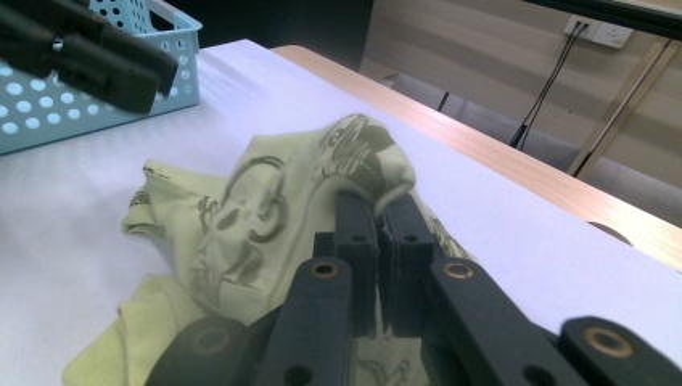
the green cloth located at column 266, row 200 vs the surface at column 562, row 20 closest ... the green cloth located at column 266, row 200
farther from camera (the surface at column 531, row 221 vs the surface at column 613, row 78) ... the surface at column 613, row 78
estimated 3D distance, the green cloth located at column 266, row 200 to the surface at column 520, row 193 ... 0.274 m
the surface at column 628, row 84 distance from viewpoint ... 1.080 m
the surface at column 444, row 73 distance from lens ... 1.439 m
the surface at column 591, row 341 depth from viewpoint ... 0.052 m
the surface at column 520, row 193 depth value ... 0.325 m
